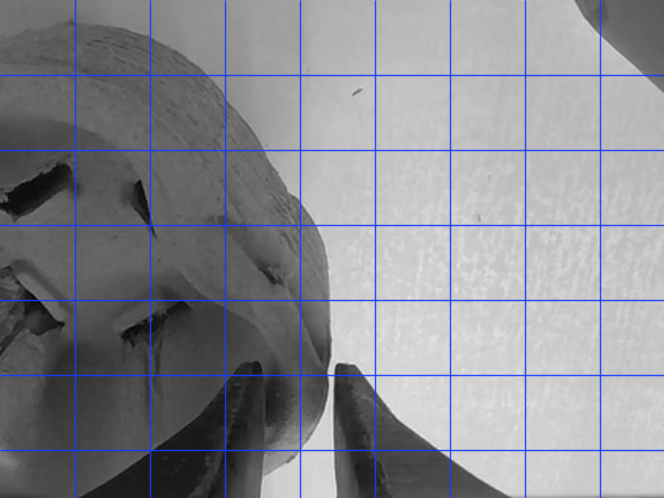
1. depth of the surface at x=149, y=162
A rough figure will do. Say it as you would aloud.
Twelve centimetres
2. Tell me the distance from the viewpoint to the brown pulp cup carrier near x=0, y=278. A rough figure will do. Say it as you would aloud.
Seventeen centimetres
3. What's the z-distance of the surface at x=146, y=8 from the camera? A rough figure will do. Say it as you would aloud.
Eighteen centimetres
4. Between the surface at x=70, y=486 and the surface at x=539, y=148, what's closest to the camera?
The surface at x=70, y=486
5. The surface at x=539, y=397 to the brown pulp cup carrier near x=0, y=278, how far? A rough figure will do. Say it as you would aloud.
Nineteen centimetres
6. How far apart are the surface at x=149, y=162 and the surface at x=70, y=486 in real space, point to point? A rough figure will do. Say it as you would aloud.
Ten centimetres
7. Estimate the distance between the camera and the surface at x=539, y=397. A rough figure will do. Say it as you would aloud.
Twenty-five centimetres
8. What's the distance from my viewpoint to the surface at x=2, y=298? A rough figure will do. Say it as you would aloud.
Seventeen centimetres
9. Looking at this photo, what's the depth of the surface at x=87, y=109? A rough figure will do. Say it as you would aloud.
Eleven centimetres
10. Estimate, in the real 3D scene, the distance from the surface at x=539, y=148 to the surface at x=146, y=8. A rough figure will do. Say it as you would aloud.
Twelve centimetres
